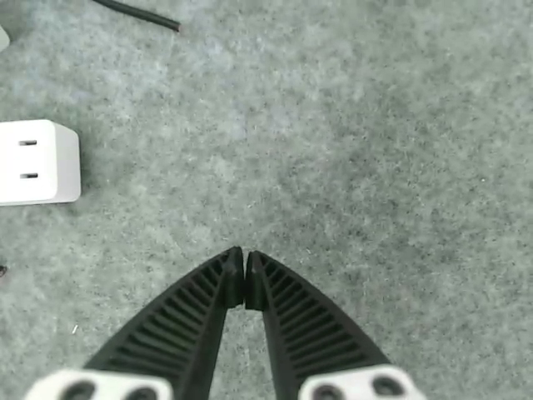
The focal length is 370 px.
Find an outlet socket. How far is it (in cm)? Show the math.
Position in the image: (37, 162)
Endpoints: (37, 120), (41, 203)
Span in the image = √((41 - 37)² + (203 - 120)²) = 83 px
Real span ≈ 3.0 cm
Distance = focal length · real span / span in the image = 370 · 3.0 / 83 = 13.4 cm
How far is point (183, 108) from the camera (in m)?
0.159
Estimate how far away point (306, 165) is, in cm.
16.0
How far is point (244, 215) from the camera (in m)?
0.159
